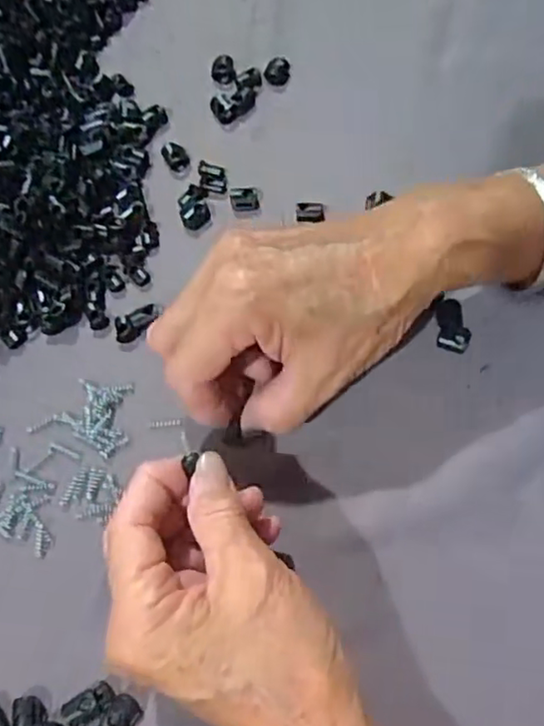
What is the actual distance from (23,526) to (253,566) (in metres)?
0.132

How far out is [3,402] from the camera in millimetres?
324

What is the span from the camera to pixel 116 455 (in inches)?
12.10

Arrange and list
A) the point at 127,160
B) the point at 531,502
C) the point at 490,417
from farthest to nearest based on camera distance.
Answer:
the point at 127,160
the point at 490,417
the point at 531,502

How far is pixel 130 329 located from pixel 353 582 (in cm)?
16.8

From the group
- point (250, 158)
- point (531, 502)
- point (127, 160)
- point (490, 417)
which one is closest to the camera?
point (531, 502)

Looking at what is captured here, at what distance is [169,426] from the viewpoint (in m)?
0.312

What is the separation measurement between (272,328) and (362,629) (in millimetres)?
133

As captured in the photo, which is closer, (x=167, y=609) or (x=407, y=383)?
(x=167, y=609)

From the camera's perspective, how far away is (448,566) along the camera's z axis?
27.2 cm

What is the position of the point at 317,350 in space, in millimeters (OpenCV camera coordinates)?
(19, -4, 263)

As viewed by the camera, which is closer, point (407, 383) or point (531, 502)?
point (531, 502)

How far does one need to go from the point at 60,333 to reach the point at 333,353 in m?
0.156

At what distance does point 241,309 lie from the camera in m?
0.253

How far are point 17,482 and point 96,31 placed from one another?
28.7 centimetres

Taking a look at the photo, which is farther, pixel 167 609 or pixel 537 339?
pixel 537 339

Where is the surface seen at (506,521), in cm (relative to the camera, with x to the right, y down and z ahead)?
(10.7, 7.2, 27.7)

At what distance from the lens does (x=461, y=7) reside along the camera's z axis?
452 millimetres

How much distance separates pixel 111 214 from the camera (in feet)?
1.205

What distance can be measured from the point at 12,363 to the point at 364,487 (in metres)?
0.189

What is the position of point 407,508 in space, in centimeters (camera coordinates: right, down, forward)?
(6.3, 6.7, 28.5)

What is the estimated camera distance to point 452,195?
273mm

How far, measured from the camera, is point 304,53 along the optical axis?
0.468m
